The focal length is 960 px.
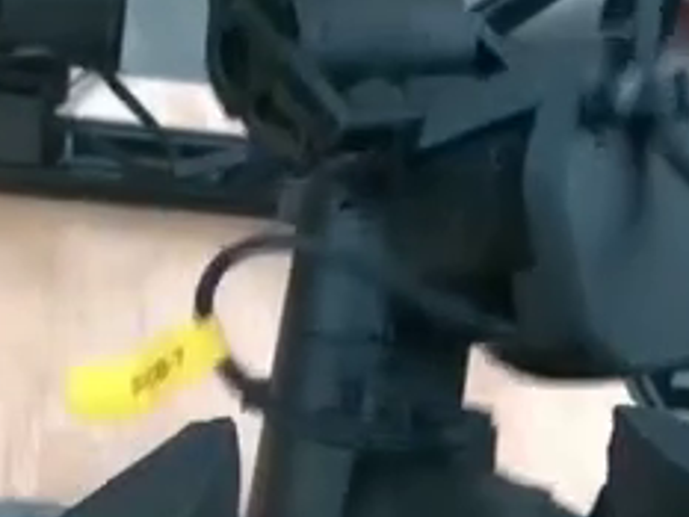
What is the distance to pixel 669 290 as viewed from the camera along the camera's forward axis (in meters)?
0.211

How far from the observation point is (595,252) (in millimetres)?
202

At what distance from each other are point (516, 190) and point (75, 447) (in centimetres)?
29.3

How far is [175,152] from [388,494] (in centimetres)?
41.1

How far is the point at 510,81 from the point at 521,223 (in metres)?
0.036

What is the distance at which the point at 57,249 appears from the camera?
1.800ft

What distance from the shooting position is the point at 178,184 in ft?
1.975

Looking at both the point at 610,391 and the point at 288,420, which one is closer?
the point at 288,420

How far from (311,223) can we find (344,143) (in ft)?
0.105

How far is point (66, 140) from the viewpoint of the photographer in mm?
602

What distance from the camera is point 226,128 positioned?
27.19 inches

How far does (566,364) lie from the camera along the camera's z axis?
215 millimetres

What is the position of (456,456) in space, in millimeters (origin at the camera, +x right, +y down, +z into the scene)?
(29, 51, 247)

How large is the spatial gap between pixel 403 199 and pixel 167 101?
502 mm

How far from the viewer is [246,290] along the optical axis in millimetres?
558

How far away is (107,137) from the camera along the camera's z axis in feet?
2.031

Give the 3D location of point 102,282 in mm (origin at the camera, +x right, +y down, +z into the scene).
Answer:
(-136, 13, 533)

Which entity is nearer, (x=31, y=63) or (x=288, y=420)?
(x=288, y=420)

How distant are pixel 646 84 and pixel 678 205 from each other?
28mm

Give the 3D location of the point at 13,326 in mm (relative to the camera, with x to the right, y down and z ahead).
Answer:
(-171, 35, 488)
